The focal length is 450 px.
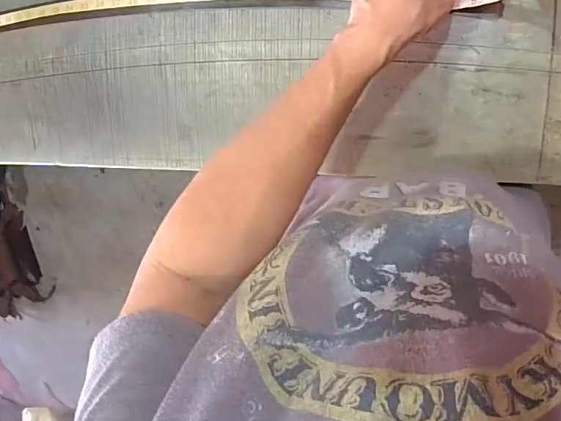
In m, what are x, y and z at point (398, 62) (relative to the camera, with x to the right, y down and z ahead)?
(0.114, -0.149, 0.424)

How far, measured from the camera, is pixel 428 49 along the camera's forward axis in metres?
0.413

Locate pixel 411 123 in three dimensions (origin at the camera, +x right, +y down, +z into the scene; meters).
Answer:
(0.134, -0.090, 0.446)

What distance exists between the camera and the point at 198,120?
0.503 metres

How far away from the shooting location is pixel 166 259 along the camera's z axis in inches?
11.32

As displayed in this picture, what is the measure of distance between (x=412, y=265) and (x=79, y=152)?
18.71 inches

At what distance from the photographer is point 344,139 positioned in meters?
0.470

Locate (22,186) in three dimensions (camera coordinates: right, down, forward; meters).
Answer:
(-1.108, -0.078, 1.677)

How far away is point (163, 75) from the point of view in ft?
1.624

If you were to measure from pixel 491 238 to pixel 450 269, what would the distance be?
50mm

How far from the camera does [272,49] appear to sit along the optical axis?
0.454 meters

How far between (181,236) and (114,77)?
0.316 meters

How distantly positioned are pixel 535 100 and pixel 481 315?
298mm

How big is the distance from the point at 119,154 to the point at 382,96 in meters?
0.334

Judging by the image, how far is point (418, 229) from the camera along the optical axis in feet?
0.989

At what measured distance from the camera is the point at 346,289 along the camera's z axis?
0.873ft

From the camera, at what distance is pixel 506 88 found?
0.405m
